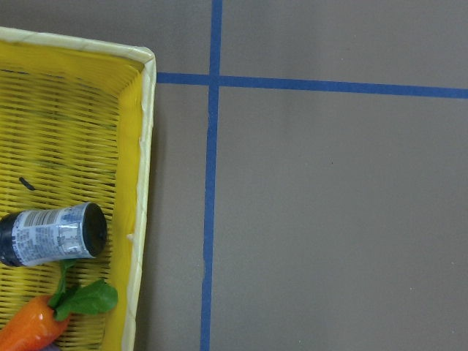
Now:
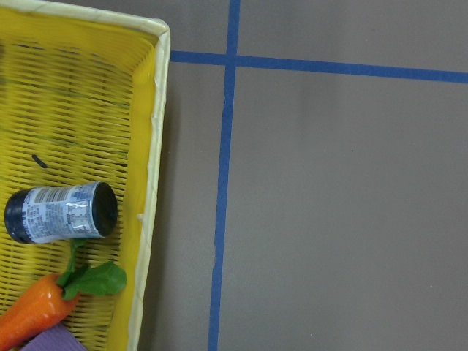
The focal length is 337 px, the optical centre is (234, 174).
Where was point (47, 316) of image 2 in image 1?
[39, 338]
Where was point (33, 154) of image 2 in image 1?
[20, 177]
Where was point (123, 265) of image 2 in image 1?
[114, 283]
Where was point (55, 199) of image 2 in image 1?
[45, 223]
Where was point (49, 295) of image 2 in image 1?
[41, 317]
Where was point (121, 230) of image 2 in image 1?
[110, 249]
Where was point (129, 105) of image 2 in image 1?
[115, 127]
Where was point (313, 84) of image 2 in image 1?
[293, 101]
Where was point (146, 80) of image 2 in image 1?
[133, 104]
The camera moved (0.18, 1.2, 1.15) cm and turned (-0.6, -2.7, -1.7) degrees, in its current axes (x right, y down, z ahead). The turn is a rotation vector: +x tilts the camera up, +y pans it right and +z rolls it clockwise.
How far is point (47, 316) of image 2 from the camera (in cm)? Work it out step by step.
Match in image 1: (39, 338)
Lens distortion: small
With the camera's turn undone = (39, 338) rotated by (0.6, 2.7, 1.7) degrees = (56, 324)
Disparity in x = 56 - 47 = 9 px, too small to triangulate
Depth ~ 29.3 cm
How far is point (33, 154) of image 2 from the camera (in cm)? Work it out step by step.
Match in image 1: (20, 177)
Lens distortion: small
With the camera's turn undone = (20, 177) rotated by (0.6, 2.7, 1.7) degrees = (42, 167)
Disparity in y = 167 - 154 = 13 px
Pixels from centre = 167 - 174 = -7 px
Depth = (focal length * move down - pixels from centre * move ahead) / disparity = (337 * 1.2 - (-7) * 1.15) / 13 = (404.4 - (-8.05)) / 13 = 412.45 / 13 = 31.7 cm
